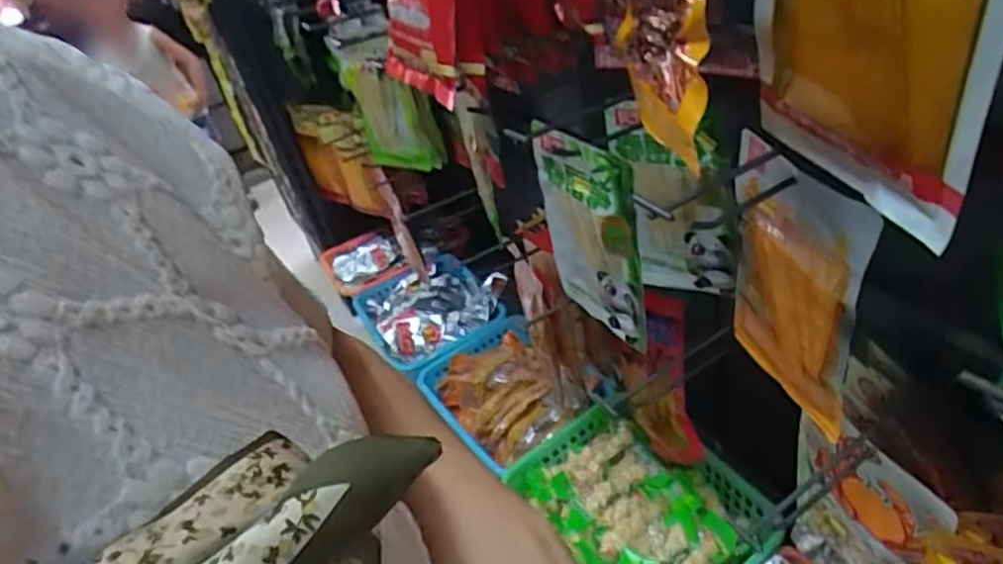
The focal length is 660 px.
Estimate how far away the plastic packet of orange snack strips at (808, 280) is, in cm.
58.3
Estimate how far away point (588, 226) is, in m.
0.656
